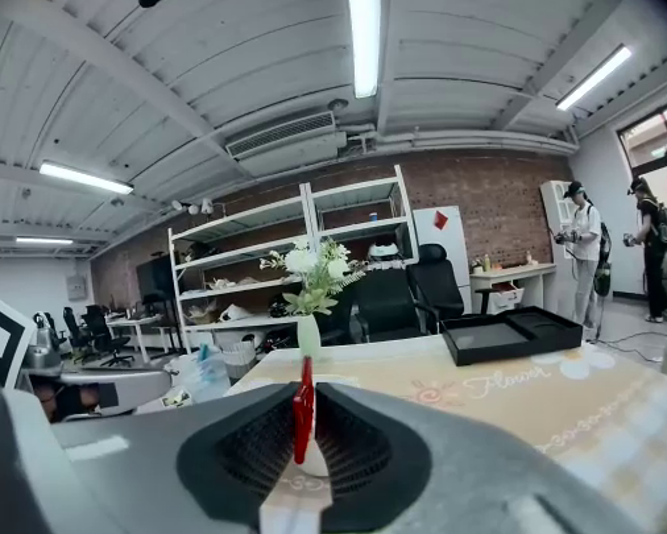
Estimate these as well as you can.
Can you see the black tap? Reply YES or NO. NO.
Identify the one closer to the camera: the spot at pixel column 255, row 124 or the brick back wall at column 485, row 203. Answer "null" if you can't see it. The spot at pixel column 255, row 124.
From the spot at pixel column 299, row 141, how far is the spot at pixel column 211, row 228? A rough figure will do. 1.5m.
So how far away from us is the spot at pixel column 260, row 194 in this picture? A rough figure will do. 2.7m.
